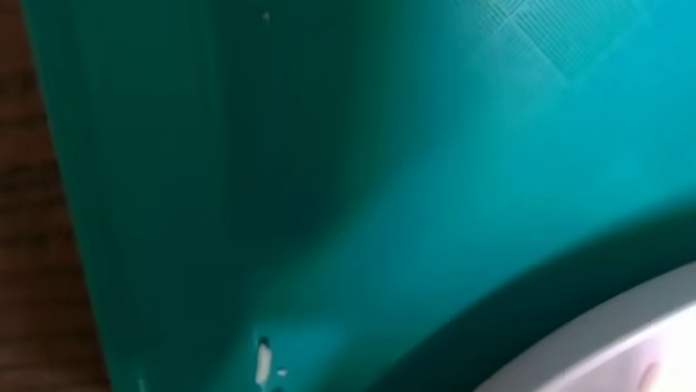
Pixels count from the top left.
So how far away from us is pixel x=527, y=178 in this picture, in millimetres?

84 mm, roughly.

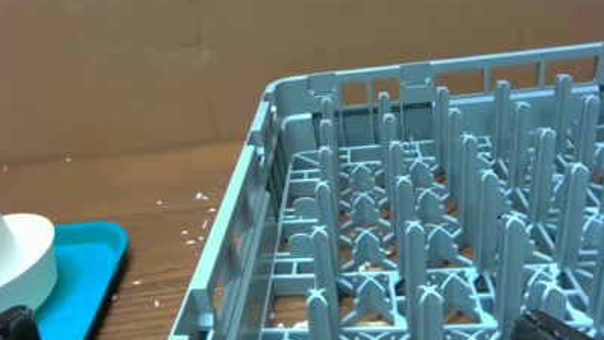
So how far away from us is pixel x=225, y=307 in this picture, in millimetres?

272 mm, roughly.

